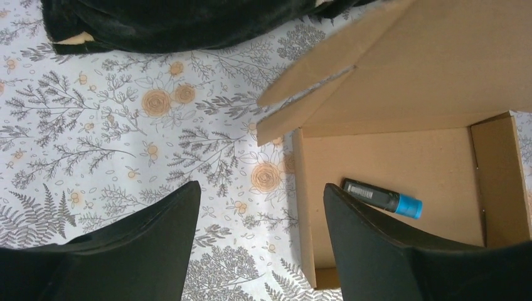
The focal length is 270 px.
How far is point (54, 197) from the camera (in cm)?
35.1
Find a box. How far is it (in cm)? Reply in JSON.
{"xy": [436, 39], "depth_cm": 10.9}
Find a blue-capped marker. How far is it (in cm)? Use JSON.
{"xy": [377, 197], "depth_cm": 35.1}
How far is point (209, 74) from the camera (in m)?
0.38
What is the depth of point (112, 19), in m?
0.29
